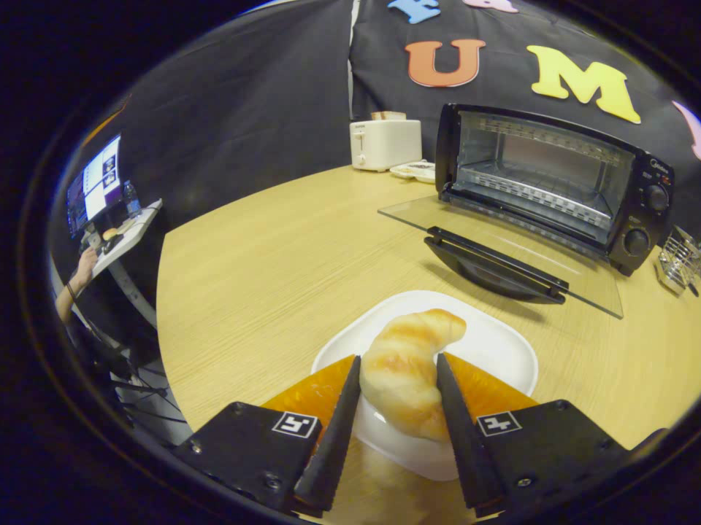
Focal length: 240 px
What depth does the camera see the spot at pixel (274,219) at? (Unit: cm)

39.9 cm

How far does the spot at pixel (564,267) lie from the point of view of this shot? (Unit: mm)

200 mm

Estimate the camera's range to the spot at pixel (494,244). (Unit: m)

0.259 m

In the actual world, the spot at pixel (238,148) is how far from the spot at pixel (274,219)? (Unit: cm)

70.7 cm

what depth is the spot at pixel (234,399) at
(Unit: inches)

5.3 in

